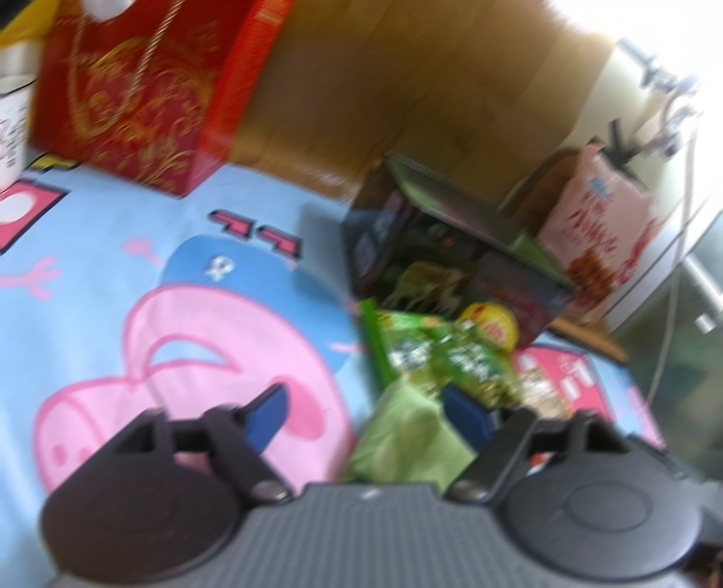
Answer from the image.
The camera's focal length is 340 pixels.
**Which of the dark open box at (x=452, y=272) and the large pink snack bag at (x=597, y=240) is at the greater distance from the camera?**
large pink snack bag

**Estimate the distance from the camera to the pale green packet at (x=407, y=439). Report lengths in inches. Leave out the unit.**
5.6

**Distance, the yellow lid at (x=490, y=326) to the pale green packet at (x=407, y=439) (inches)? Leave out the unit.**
5.0

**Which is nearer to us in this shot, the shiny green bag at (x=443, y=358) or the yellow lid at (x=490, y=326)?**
shiny green bag

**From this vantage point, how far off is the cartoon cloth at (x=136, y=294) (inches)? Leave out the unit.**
6.1

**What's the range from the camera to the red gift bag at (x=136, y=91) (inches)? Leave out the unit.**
6.6

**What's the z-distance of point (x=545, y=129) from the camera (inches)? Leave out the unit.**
13.2

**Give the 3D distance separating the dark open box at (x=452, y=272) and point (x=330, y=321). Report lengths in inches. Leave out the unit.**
3.7

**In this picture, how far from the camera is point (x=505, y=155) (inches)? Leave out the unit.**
14.8

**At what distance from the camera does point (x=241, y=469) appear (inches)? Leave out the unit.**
2.6

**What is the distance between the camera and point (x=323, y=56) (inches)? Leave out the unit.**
10.7

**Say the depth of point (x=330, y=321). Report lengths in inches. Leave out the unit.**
8.6

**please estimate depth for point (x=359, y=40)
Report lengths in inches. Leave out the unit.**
10.3

